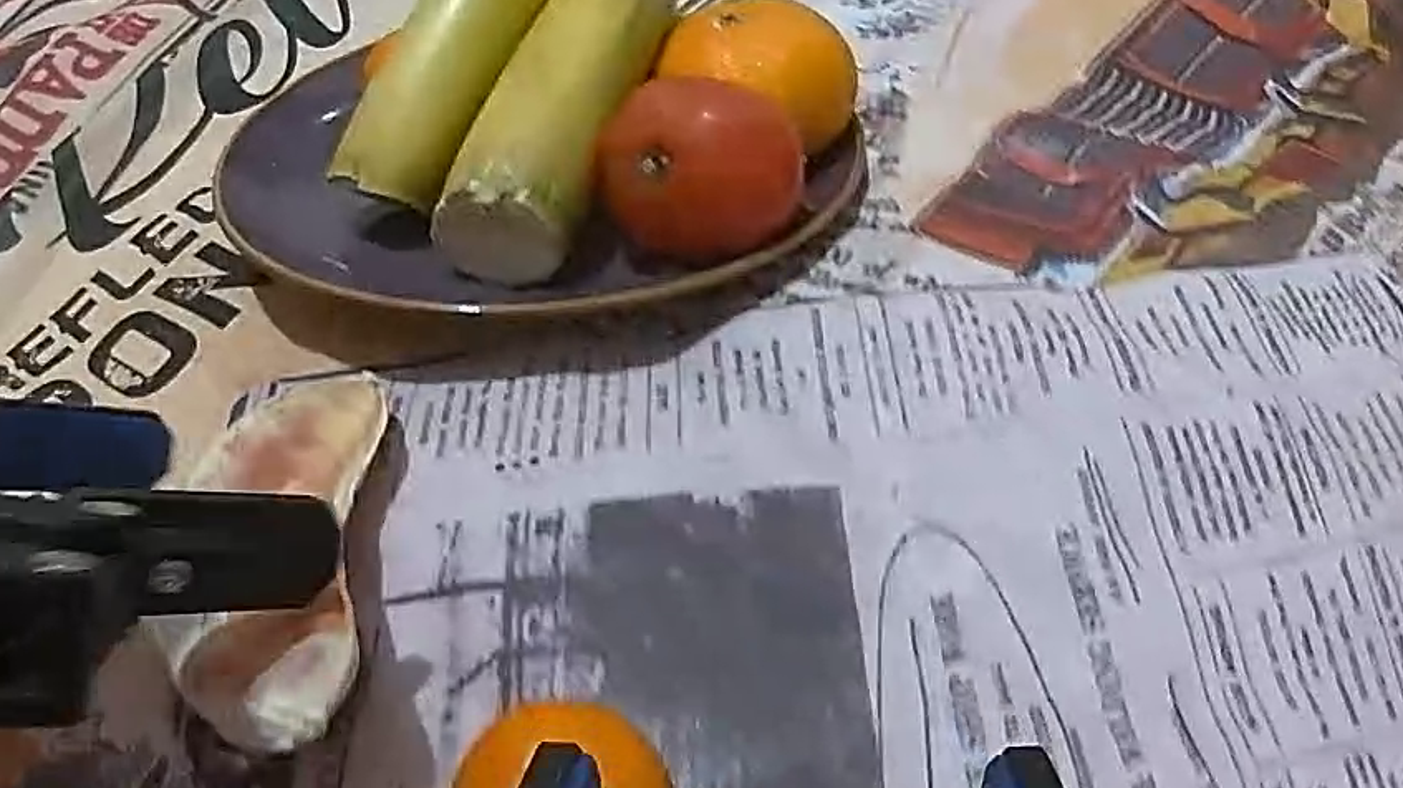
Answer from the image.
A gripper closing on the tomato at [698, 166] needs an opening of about 4.9 centimeters.
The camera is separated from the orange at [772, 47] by 26.0 centimeters.
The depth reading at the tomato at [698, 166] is 22.6 centimeters.
